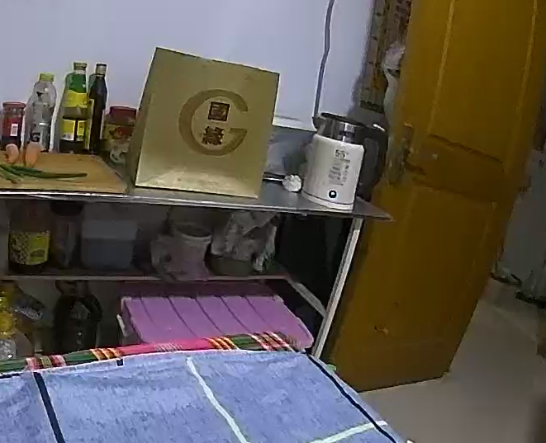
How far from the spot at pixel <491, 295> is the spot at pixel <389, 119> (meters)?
roughly 2.32m

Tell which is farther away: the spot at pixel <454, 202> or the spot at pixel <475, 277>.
the spot at pixel <475, 277>

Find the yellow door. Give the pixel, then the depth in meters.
<460, 143>, 1.64m

